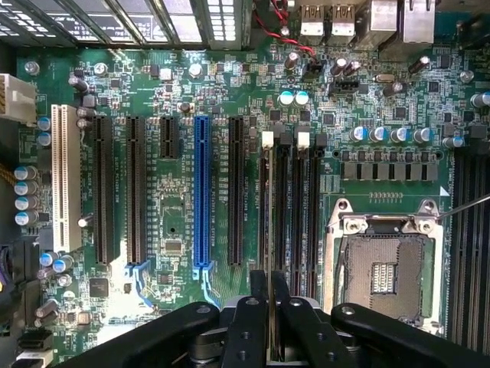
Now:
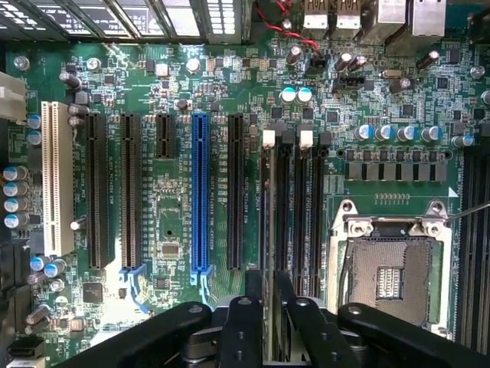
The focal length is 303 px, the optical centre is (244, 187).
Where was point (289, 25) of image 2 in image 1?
[286, 32]
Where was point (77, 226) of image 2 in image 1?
[85, 223]
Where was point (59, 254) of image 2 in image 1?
[67, 250]
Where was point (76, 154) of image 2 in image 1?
[83, 155]
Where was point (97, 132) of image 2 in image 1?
[104, 133]
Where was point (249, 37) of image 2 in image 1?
[249, 43]
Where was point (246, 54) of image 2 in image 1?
[246, 60]
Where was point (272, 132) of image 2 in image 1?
[271, 133]
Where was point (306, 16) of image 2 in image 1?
[303, 23]
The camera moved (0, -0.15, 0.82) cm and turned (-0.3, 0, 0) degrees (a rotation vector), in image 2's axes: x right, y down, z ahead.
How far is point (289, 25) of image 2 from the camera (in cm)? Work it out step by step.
Match in image 1: (286, 32)
Lens distortion: small
Corrected for the turn = (286, 32) rotated by (0.3, 0, 0) degrees = (286, 30)
Parallax in y = 30 - 25 = 5 px, too small to triangulate
Depth: about 16.6 cm
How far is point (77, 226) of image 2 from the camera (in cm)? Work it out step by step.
Match in image 1: (85, 223)
Lens distortion: small
Corrected for the turn = (85, 223) rotated by (0.3, 0, 0) degrees = (85, 221)
Parallax in x = 85 - 77 = 8 px, too small to triangulate
Depth: about 16.9 cm
